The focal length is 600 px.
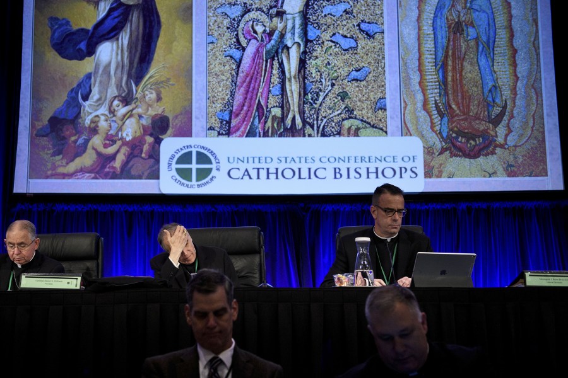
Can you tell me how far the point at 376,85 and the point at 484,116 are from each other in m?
1.00

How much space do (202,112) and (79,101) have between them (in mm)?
1091

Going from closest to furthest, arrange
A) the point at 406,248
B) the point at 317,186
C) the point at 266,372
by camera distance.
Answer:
the point at 266,372, the point at 406,248, the point at 317,186

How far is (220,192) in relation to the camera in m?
5.22

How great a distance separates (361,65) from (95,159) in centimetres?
249

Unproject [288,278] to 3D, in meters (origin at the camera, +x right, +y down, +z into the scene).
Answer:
(0.04, 0.80, 5.42)

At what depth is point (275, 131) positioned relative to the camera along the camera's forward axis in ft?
17.5

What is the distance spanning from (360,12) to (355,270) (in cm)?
334

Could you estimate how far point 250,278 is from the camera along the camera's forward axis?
4.05m

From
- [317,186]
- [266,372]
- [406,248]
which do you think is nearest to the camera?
[266,372]

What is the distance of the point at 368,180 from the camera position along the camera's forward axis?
5.22 metres

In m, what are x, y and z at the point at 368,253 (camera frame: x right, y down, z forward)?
(0.40, 0.31, 2.88)

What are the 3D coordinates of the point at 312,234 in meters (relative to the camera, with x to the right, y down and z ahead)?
(0.26, 0.41, 5.48)

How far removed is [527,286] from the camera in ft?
8.21

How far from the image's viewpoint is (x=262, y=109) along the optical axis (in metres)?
5.37

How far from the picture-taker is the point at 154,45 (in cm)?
548

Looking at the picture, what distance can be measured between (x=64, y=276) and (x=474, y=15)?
172 inches

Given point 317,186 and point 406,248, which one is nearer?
point 406,248

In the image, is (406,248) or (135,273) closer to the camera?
(406,248)

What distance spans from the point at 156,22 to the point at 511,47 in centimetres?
321

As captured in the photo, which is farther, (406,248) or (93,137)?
(93,137)

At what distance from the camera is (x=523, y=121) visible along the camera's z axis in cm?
533

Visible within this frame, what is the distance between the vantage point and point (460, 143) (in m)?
5.34
